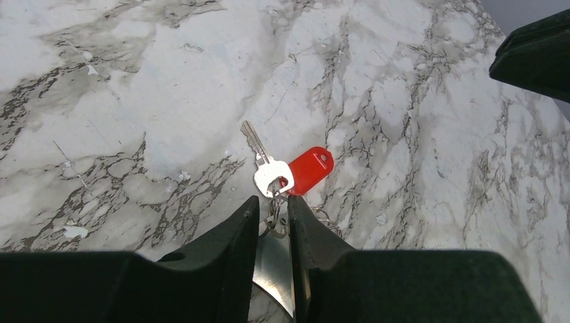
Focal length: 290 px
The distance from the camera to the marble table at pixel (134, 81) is 16.6cm.
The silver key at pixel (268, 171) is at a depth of 18.8cm.
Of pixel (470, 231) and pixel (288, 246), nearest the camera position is pixel (288, 246).
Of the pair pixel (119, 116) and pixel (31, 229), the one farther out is pixel (119, 116).
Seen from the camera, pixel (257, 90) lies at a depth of 20.6cm.
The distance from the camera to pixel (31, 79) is 14.2cm.
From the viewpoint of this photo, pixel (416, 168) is 26.4cm away.
